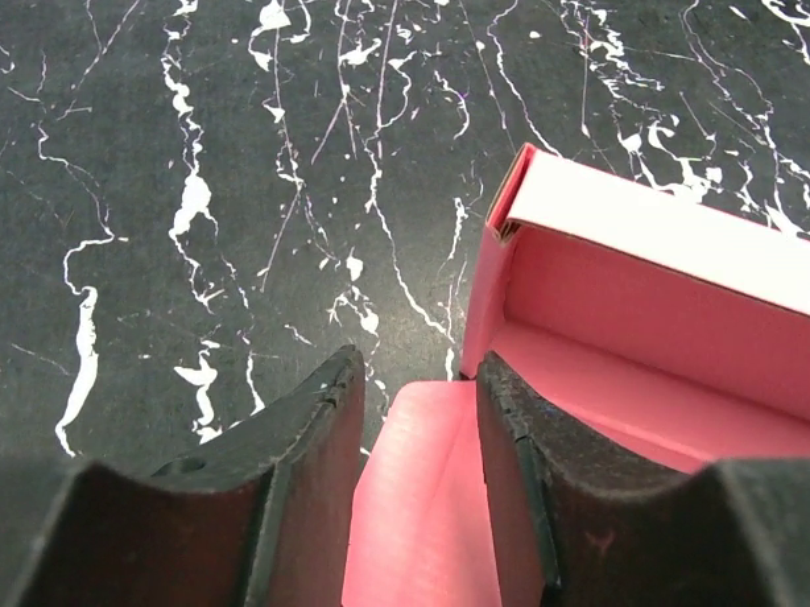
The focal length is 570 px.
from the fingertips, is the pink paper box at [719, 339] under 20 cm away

yes

